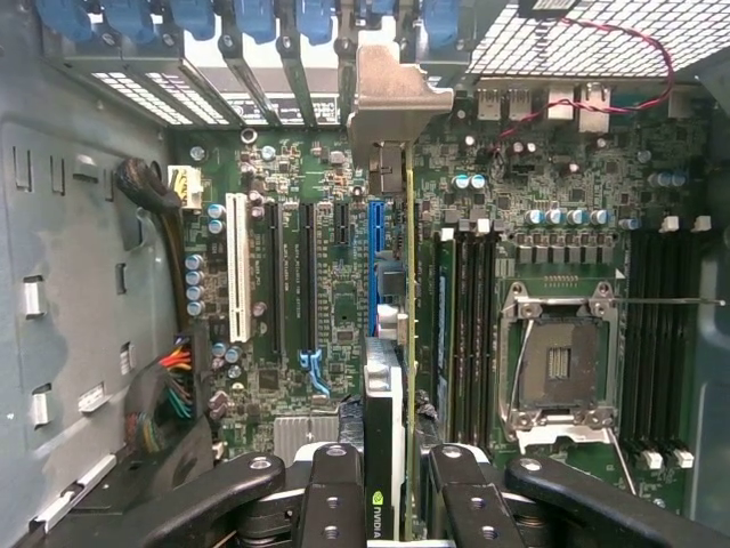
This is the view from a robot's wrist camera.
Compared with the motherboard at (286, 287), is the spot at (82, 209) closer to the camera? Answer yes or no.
Yes

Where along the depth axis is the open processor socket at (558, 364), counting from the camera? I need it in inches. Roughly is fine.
11

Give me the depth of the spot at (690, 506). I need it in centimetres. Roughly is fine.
29

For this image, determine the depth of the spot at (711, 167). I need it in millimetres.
271

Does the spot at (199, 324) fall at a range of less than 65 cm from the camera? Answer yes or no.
Yes

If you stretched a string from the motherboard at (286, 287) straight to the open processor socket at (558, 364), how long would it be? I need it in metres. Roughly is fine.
0.18

